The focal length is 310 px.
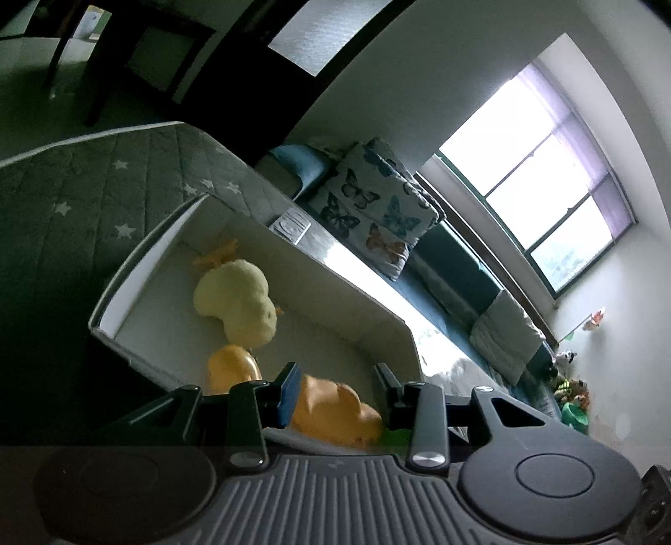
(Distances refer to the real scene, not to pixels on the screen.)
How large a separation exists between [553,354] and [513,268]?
0.872 meters

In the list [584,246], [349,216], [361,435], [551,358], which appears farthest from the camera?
[584,246]

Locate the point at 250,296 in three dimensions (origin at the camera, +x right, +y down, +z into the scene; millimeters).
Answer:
(-70, 2, 245)

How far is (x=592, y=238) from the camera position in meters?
2.319

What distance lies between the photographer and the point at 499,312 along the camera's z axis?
6.301 feet

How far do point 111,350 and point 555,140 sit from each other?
10.241ft

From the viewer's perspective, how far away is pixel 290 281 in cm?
32.6

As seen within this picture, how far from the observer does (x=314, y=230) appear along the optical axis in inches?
21.57

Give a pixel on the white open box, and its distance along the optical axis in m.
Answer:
[139, 260], 0.168 m

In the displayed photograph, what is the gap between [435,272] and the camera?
1.916m

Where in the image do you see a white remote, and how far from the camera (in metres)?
(289, 227), 0.458 metres

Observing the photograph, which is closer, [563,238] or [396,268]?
[396,268]

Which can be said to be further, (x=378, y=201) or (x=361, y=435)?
(x=378, y=201)

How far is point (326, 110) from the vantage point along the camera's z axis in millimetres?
1689

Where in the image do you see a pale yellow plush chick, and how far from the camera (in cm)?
(235, 302), 24.1 cm

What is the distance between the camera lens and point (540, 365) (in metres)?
2.036

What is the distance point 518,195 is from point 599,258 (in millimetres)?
1202

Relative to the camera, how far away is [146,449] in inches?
2.18

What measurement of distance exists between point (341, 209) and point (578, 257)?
2.595 m

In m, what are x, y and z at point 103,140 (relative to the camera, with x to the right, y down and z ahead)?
(-0.318, -0.209, 0.297)
